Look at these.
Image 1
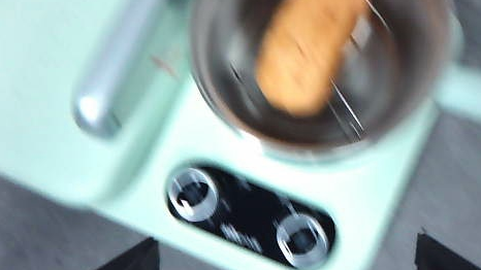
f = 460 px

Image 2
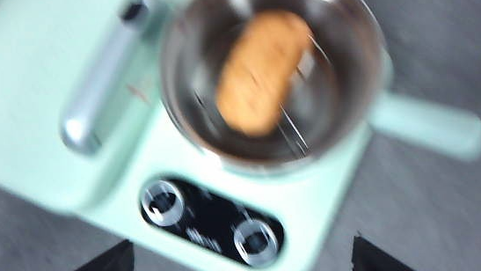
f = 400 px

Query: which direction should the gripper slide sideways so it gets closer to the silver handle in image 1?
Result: left
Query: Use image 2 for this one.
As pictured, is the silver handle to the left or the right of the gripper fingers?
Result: left
